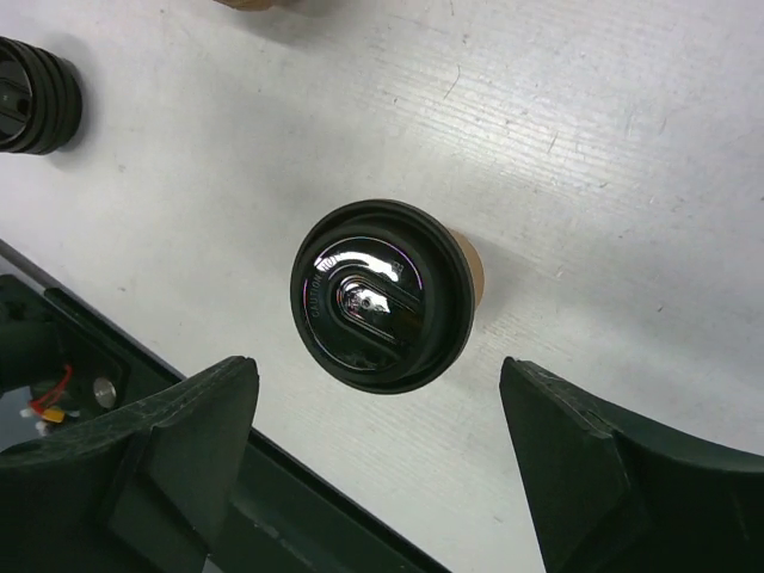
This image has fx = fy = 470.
What is the distance that the fingertips are from the black lid near (383, 293), in centimeters?
=> 4.7
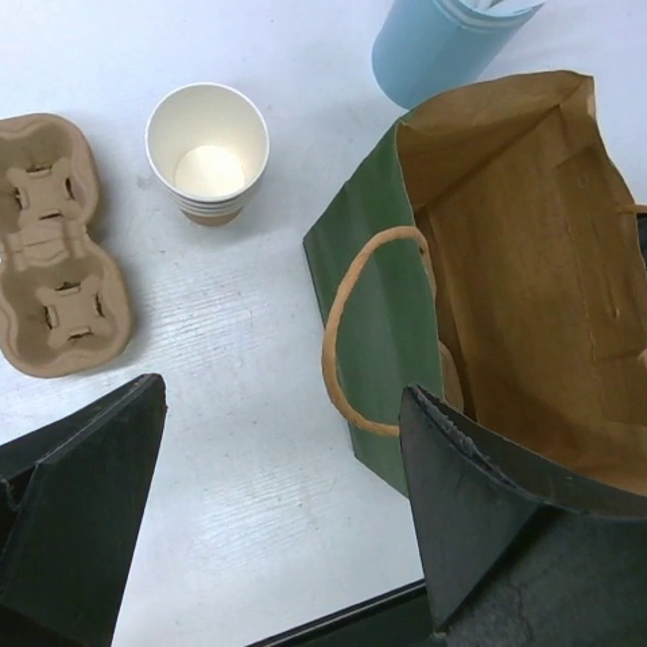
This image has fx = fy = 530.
What is the distance that the fingertips are from the bag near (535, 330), in centimeters?
=> 27.0
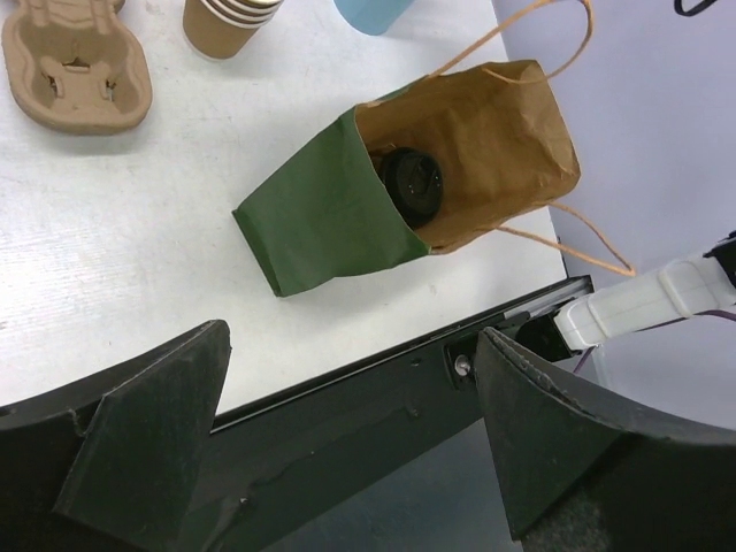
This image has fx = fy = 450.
What is the distance that the fingertips are from the bag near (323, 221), in centimeters?
=> 22.3
